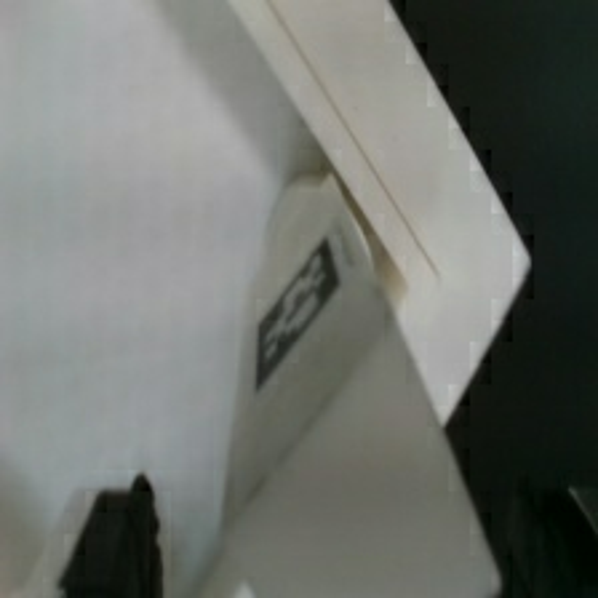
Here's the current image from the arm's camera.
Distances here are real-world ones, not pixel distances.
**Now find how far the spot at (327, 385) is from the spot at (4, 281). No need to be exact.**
~13 centimeters.

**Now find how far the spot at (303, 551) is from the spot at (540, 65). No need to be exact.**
~13 centimeters.

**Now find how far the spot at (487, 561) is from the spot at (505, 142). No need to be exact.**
~11 centimeters.

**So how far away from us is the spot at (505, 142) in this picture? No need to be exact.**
~15 centimeters.

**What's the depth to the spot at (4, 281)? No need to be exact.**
~14 centimeters.

